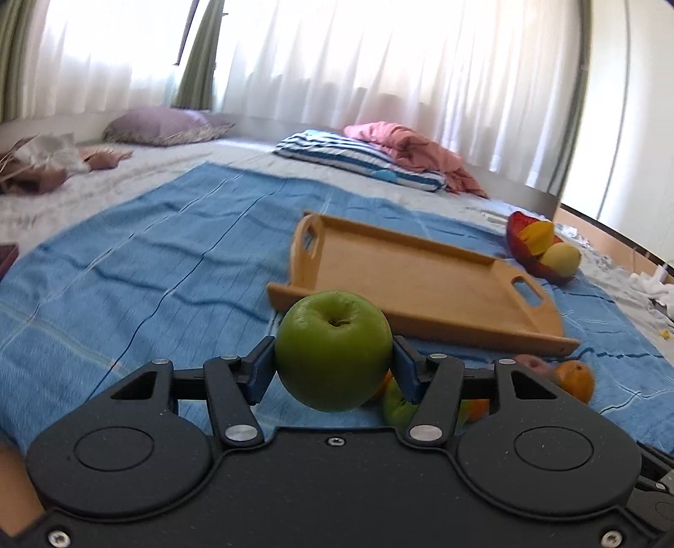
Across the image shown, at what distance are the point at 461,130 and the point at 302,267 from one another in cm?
166.3

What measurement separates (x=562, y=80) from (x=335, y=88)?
1.492 metres

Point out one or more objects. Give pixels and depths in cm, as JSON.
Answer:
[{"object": "empty wooden tray", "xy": [400, 274], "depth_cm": 40.6}, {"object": "green apple", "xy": [333, 350], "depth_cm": 11.8}]

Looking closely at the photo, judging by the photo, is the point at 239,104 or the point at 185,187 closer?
the point at 185,187

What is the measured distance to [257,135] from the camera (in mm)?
1658

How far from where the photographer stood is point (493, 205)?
52.02 inches

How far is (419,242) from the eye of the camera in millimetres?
509

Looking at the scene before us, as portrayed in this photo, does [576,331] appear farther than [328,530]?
Yes

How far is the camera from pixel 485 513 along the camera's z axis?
0.116 feet

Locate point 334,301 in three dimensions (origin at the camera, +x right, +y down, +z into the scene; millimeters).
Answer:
(0, 16, 135)

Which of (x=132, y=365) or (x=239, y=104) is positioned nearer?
(x=132, y=365)

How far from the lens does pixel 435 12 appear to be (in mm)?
1297

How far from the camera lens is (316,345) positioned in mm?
119

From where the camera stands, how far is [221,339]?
0.227 metres

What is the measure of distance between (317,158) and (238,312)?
103.2 centimetres

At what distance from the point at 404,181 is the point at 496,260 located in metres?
0.721

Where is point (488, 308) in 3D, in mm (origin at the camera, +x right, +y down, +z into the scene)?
(198, 56, 373)

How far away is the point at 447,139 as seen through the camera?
161.9cm
